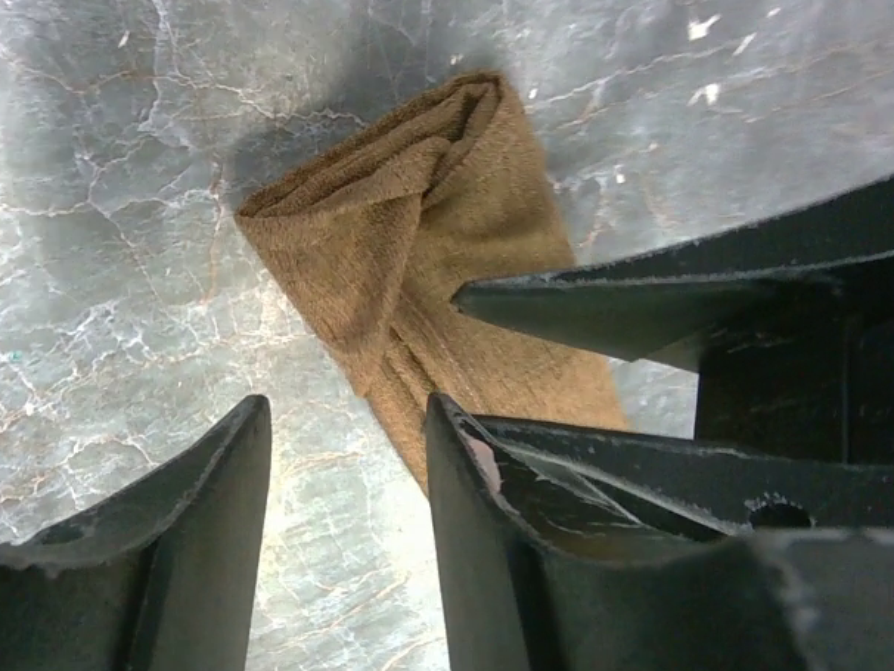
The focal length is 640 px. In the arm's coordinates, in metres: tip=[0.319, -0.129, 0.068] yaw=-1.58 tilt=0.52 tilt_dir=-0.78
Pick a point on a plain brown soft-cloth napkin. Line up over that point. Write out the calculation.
Plain brown soft-cloth napkin: at (415, 213)
Where the gripper would land: (275, 298)
Gap right in the picture ≈ 0.033 m
Gap up in the picture ≈ 0.032 m
Picture right, in the arm's axes = (cos(yaw), sin(yaw)) = (cos(-1.58), sin(-1.58)) = (-0.009, -1.000)
Picture up, in the arm's axes = (-sin(yaw), cos(yaw)) = (1.000, -0.009)
Move = gap right · picture right + gap up · picture up = 0.033 · (-0.009, -1.000) + 0.032 · (1.000, -0.009) = (0.032, -0.033) m
Goal = tip + move = (0.319, -0.129) + (0.032, -0.033) = (0.351, -0.162) m
Length of the move = √(0.032² + (-0.033)²) = 0.046 m
Lined up before moving (within 0.02 m)? 0.046 ≥ 0.02, so no
